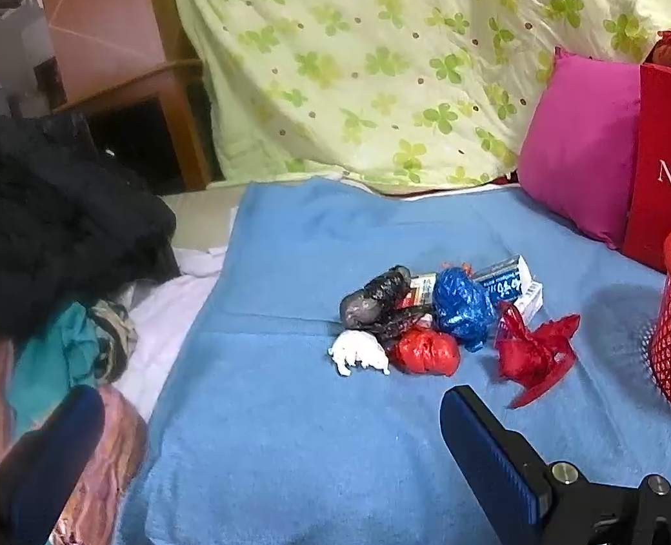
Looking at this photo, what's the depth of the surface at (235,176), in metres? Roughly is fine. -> Its depth is about 1.23 metres.
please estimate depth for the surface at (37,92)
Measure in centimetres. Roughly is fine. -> Looks like 335 centimetres.
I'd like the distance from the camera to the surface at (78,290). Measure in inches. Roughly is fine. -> 22 inches or so.
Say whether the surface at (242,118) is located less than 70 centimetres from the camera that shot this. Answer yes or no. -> No
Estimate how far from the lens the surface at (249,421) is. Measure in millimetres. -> Somewhere near 421 millimetres.
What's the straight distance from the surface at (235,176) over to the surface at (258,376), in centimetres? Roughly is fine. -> Straight line: 90 centimetres.
